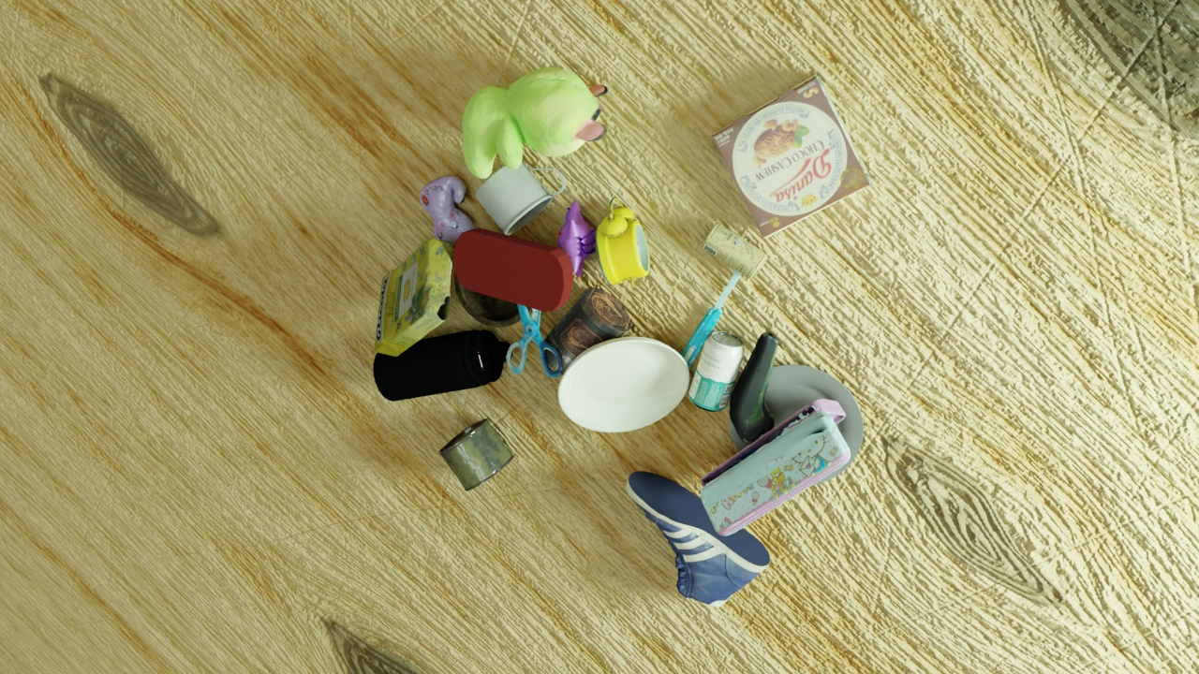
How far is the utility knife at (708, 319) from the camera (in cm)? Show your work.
Opposite edges: (738, 271), (685, 363)
True size across the line of sight ≈ 14.4 cm
Size in pixels = √((738 − 685)² + (363 − 271)²) = 106 px
Focal length ≈ 860 px
Depth = focal length × true size ÷ size in pixels = 860 × 14.4 ÷ 106 = 116.8 cm
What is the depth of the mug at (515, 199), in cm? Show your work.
Opposite edges: (494, 221), (557, 169)
True size across the line of sight ≈ 11.0 cm
Size in pixels = √((557 − 494)² + (221 − 169)²) = 82 px
Depth = focal length × true size ÷ size in pixels = 860 × 11.0 ÷ 82 = 115.4 cm
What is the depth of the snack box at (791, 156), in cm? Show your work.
Opposite edges: (735, 184), (845, 128)
True size across the line of sight ≈ 14.9 cm
Size in pixels = √((845 − 735)² + (184 − 128)²) = 123 px
Depth = focal length × true size ÷ size in pixels = 860 × 14.9 ÷ 123 = 104.2 cm
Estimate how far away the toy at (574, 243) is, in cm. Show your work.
Opposite edges: (573, 201), (579, 276)
True size across the line of sight ≈ 10.0 cm
Size in pixels = √((579 − 573)² + (276 − 201)²) = 75 px
Depth = focal length × true size ÷ size in pixels = 860 × 10.0 ÷ 75 = 114.7 cm
